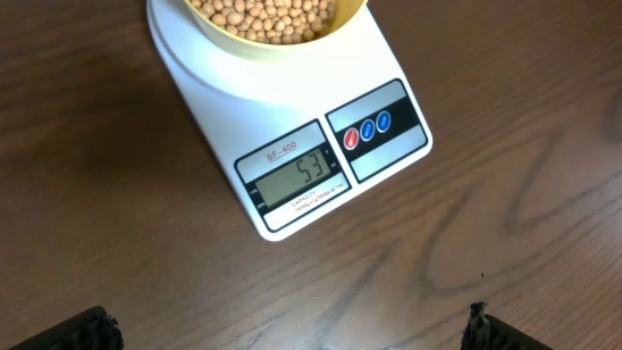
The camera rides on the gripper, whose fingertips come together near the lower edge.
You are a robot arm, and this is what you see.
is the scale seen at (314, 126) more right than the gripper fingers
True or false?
True
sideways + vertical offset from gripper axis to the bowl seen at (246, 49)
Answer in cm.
2.5cm left / 6.0cm up
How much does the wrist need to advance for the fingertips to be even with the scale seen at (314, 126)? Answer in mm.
182mm
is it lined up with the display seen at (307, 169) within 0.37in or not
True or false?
False
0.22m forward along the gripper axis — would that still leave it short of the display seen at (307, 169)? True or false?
False
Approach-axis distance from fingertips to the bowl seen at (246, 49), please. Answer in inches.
5.7in
